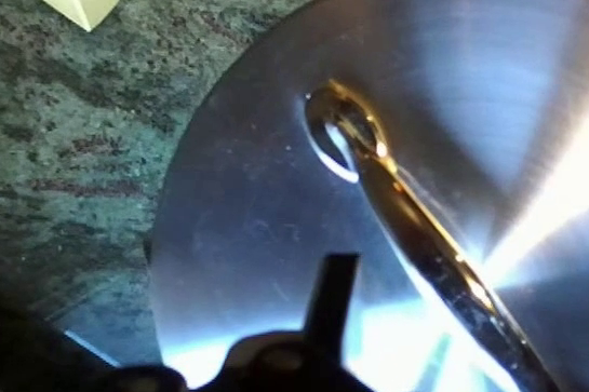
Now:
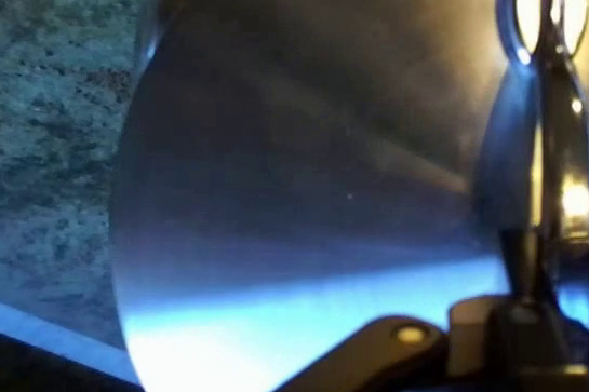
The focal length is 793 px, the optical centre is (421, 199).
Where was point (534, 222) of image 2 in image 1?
moved
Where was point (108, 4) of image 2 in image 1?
hidden
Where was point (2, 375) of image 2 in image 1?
out of view
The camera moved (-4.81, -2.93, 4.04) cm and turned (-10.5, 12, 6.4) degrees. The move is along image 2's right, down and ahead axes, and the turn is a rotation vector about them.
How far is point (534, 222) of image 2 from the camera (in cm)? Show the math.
Same point in image 1: it moved, so can't triangulate
Depth ≈ 16.4 cm
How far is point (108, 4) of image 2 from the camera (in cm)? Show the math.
Same point in image 1: hidden, so can't triangulate
Depth ≈ 46.2 cm
